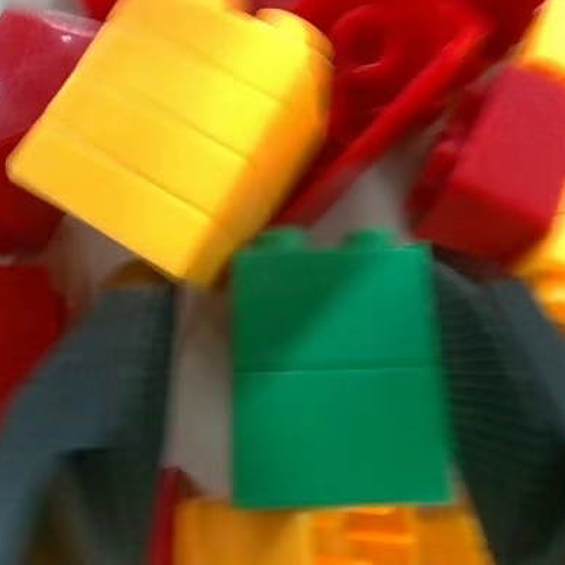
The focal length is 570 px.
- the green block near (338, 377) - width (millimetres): 30
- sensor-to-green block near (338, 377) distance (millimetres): 84
